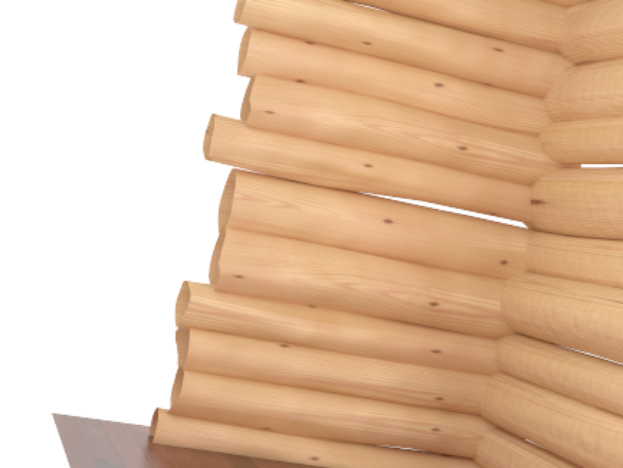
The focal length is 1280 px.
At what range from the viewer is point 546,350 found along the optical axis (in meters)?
8.74

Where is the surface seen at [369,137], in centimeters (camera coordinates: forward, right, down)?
(906, 41, -68)

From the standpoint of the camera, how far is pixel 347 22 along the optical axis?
888 cm

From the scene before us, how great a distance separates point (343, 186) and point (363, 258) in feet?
1.77

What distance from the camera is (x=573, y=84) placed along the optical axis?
29.5 ft

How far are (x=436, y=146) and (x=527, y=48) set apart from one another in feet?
3.32

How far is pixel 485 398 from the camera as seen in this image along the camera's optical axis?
369 inches

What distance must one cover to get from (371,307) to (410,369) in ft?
1.87

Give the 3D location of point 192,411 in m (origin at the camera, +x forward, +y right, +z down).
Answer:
(8.87, -0.82, 1.23)

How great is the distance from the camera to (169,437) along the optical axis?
349 inches

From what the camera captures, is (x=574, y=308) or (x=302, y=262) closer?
(x=574, y=308)

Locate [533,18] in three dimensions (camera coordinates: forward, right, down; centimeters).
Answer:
(928, 162, -158)

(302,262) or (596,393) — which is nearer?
(596,393)

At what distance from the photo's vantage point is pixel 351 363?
361 inches

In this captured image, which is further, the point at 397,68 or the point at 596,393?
the point at 397,68

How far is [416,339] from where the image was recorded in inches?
364

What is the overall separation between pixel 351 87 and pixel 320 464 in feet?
8.84

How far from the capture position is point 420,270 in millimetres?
9259

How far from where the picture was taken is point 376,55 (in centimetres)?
909

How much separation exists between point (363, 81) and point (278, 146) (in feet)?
2.52

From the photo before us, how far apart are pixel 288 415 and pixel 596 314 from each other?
2.39 metres
